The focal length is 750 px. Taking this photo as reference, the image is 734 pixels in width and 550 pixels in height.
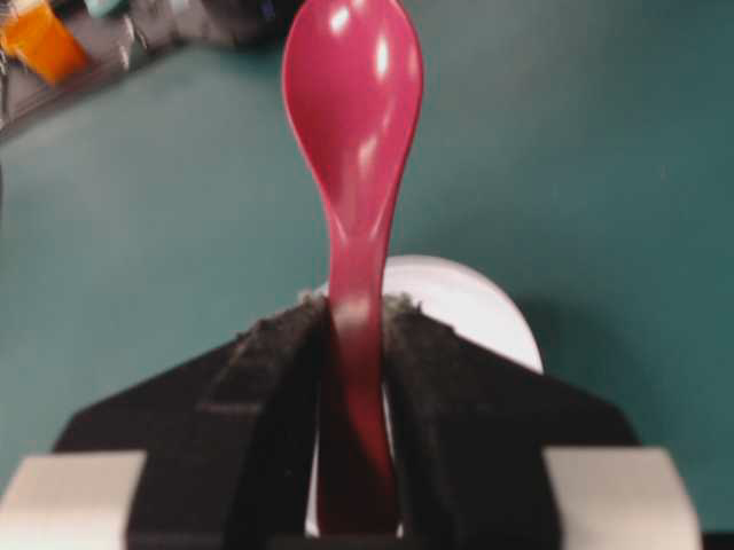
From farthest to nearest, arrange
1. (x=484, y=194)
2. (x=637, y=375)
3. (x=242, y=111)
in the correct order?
(x=242, y=111) > (x=484, y=194) > (x=637, y=375)

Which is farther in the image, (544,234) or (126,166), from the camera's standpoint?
(126,166)

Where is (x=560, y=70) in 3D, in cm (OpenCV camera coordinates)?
(13.0, -14.2, 49.0)

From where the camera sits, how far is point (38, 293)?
0.580 meters

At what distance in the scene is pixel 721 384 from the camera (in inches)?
14.64

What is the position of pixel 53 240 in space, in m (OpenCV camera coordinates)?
(-0.249, -0.037, 0.600)

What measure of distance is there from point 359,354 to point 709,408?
0.918 feet

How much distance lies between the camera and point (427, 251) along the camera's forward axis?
469 millimetres

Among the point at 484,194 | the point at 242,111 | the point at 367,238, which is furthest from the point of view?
the point at 242,111

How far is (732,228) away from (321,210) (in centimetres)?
25.3

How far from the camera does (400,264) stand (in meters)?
0.406

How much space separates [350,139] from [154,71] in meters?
0.533

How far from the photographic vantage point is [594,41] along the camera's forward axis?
1.609 feet

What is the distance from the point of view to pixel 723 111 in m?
0.435

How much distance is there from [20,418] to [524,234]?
37.4 centimetres

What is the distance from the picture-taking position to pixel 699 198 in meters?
0.417

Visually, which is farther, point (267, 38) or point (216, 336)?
point (267, 38)

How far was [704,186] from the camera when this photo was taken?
41.9cm

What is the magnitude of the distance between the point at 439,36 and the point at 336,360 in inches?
17.34

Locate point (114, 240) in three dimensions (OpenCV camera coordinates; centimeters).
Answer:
(-19.1, -3.5, 57.5)

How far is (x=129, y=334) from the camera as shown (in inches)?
20.81

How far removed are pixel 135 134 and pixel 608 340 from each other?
1.366 ft

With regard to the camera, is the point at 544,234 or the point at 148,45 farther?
the point at 148,45
